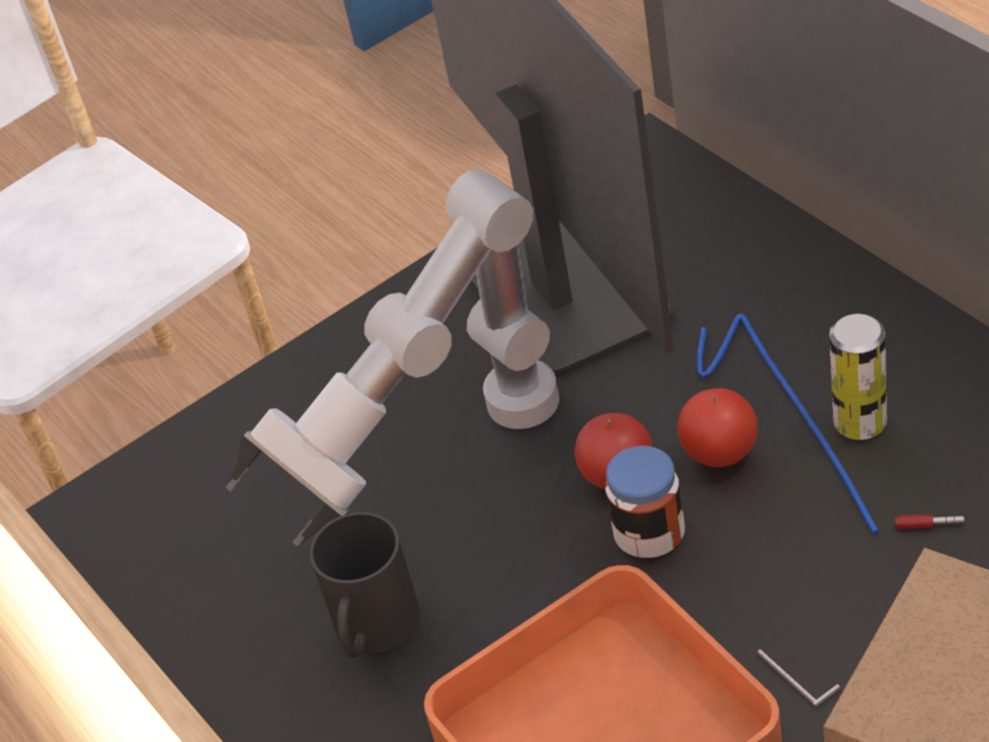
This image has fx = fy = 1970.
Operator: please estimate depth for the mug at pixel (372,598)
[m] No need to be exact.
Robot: Somewhere near 1.8 metres.
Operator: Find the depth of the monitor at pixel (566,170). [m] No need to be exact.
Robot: Depth: 2.0 metres.
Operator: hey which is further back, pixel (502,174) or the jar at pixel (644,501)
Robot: Pixel (502,174), it's more distant.
